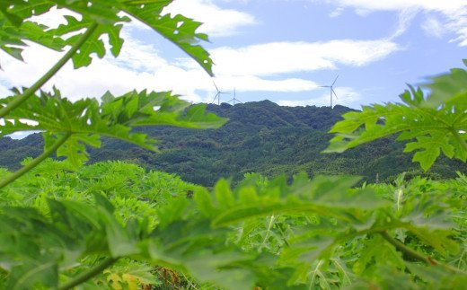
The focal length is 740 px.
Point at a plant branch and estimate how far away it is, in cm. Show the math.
Location: (418, 254)
Endpoints: (378, 232), (465, 274)
Span in pixels = sqrt((465 - 378)^2 + (274 - 232)^2) = 97 px
Real span ≈ 25.0 cm
Depth = focal length * real span / span in pixels = 740 * 25.0 / 97 = 190.7 cm
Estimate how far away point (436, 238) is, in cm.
195.9
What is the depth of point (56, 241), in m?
1.730
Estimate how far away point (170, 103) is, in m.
2.447
